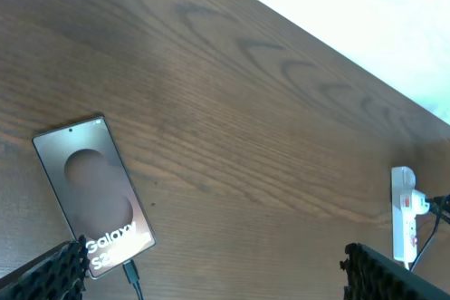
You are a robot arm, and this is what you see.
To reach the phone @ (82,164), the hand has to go left.
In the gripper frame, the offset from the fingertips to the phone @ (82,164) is 0.153 m left, 0.077 m down and 0.211 m forward.
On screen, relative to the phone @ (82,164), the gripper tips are lower.
